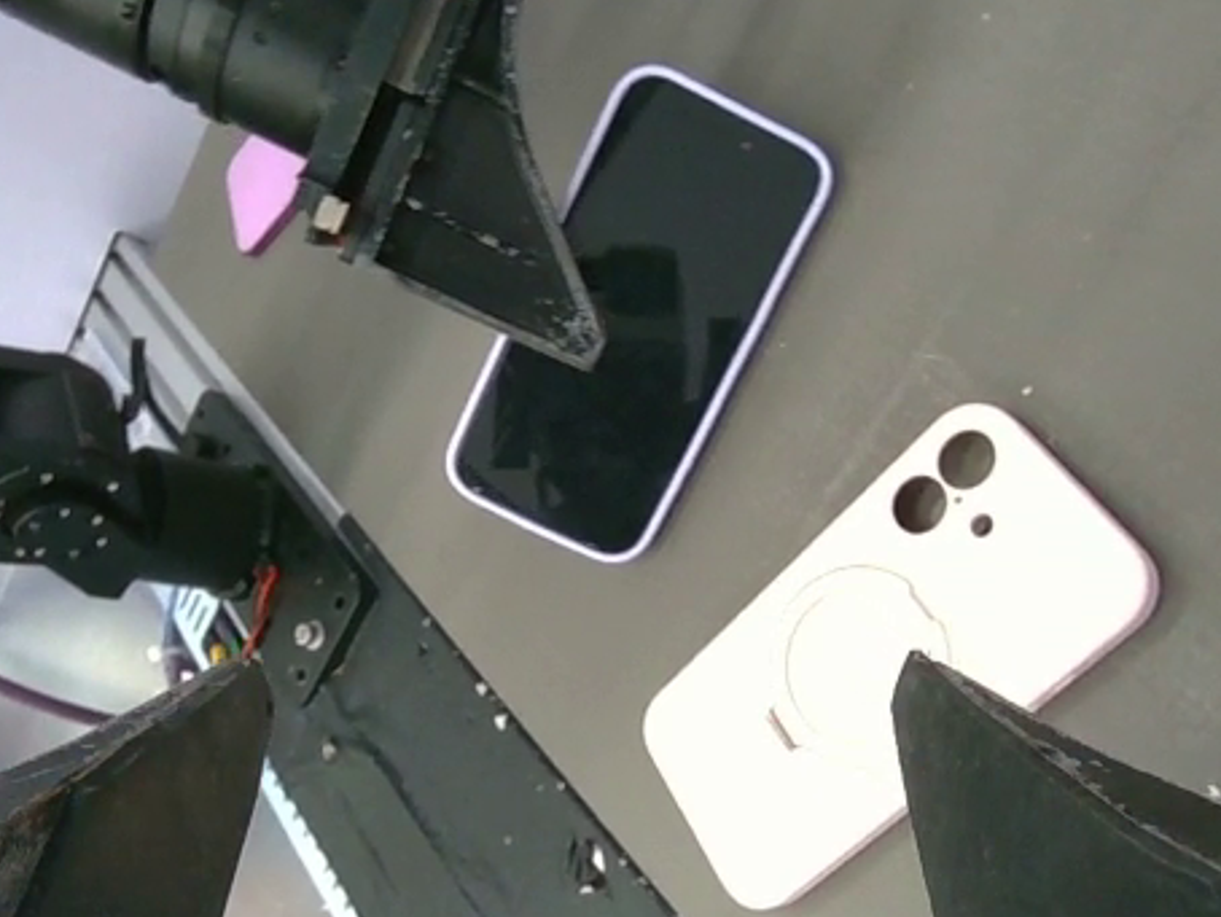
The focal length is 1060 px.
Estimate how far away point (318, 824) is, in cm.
45.6
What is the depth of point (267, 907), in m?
0.471
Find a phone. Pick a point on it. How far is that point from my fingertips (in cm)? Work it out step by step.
Where the fingertips would meet: at (581, 682), depth ≈ 14.9 cm
Phone: at (695, 205), depth ≈ 33.6 cm
Forward = object depth - fingertip depth = 33.6 - 14.9 = 18.7 cm
Right of the fingertips ≈ 3.2 cm
Down from the fingertips ≈ -12.7 cm
Total distance = √(forward² + right² + down²) = √(18.7² + 3.2² + (-12.7)²) = 22.8 cm
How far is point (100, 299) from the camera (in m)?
0.714
